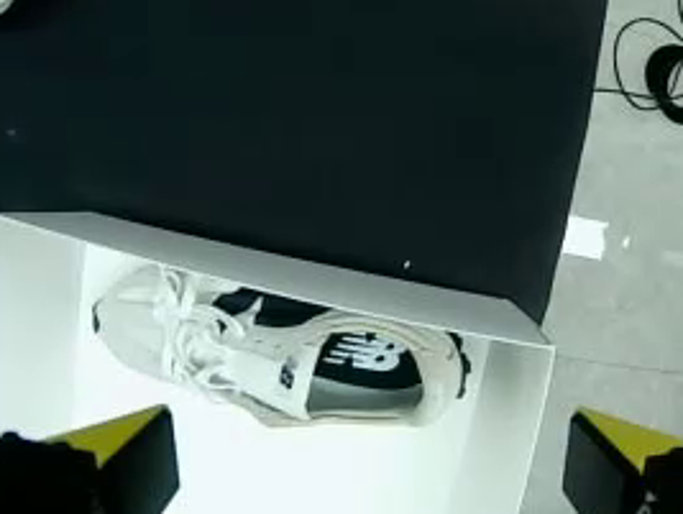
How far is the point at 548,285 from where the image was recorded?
41.8 cm

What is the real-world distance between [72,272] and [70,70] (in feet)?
0.617

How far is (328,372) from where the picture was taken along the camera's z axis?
39.0 centimetres

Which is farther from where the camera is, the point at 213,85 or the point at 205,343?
the point at 213,85

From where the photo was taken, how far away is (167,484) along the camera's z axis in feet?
0.349

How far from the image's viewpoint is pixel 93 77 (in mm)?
438

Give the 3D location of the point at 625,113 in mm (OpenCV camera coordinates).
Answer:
(666, -332, 1110)

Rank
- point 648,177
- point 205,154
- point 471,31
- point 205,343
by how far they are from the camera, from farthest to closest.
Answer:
point 648,177, point 205,154, point 471,31, point 205,343

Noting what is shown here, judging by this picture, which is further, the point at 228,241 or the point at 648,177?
the point at 648,177

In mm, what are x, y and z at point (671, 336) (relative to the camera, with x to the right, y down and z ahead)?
(822, 209, 1161)

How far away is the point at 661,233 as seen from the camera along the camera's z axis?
1135mm

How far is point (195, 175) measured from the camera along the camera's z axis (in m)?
0.438

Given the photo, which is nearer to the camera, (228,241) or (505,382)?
(505,382)

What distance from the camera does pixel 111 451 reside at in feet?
0.276

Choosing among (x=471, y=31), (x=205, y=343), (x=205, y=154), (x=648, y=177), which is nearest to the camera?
(x=205, y=343)

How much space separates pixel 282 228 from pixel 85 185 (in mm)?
191

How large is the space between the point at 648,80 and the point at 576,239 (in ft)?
1.404

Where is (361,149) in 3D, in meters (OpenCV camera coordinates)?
(0.016, -0.085, 0.421)

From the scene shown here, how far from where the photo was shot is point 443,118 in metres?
0.411

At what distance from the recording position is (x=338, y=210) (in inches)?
16.85

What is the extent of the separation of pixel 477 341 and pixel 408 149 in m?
0.165

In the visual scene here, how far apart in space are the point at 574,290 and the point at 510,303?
2.852 feet
